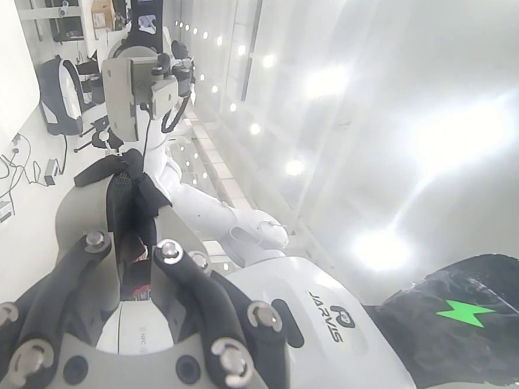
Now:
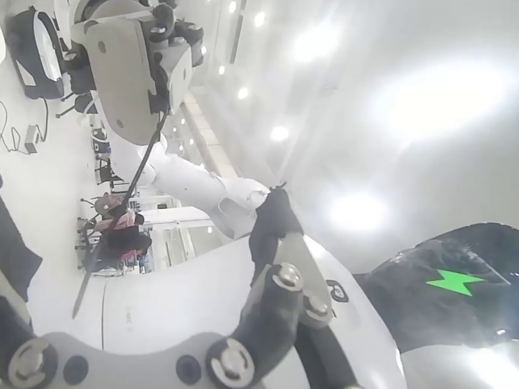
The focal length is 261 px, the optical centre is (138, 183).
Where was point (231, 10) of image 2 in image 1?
[240, 53]
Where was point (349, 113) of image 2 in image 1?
[364, 148]
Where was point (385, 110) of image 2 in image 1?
[402, 145]
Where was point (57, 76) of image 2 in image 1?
[77, 115]
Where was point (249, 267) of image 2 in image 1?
[257, 293]
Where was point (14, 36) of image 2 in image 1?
[42, 80]
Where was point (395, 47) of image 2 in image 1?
[405, 84]
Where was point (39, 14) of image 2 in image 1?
[64, 62]
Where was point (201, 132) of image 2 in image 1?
[214, 166]
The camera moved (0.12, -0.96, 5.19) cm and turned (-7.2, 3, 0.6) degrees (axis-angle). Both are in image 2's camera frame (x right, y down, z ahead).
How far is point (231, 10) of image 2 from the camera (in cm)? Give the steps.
In image 1: (240, 53)
Lens distortion: small
Without the rotation = (240, 53) rotated by (7.2, -3, -0.6) degrees = (230, 11)
Parallax in x = 230 − 231 = -1 px, too small to triangulate
Depth ≈ 551.8 cm
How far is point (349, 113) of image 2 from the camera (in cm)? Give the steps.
In image 1: (364, 148)
Lens distortion: small
Without the rotation = (364, 148) rotated by (7.2, -3, -0.6) degrees = (346, 114)
Parallax in x = 346 − 349 = -3 px, too small to triangulate
Depth ≈ 372.5 cm
